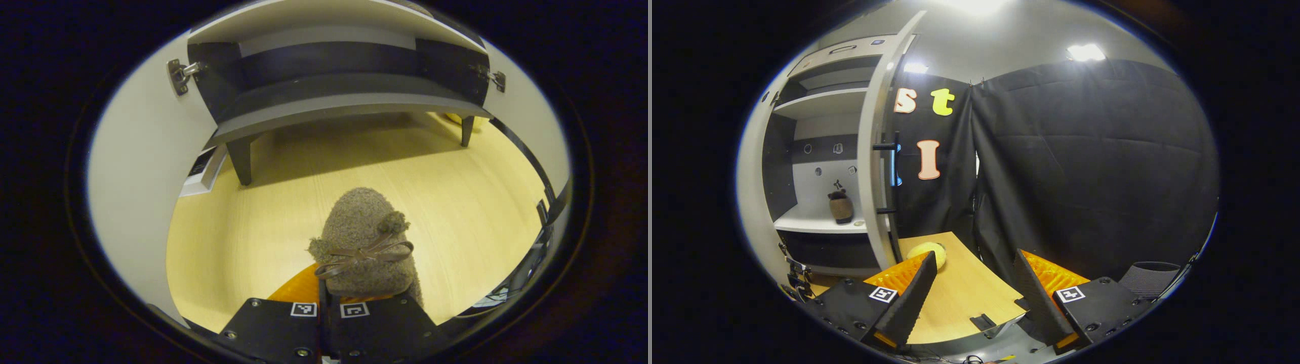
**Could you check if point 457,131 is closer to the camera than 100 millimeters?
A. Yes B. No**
B. No

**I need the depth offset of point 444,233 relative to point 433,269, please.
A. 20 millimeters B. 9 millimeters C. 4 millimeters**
A. 20 millimeters

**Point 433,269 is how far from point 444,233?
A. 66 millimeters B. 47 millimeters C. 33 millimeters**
B. 47 millimeters

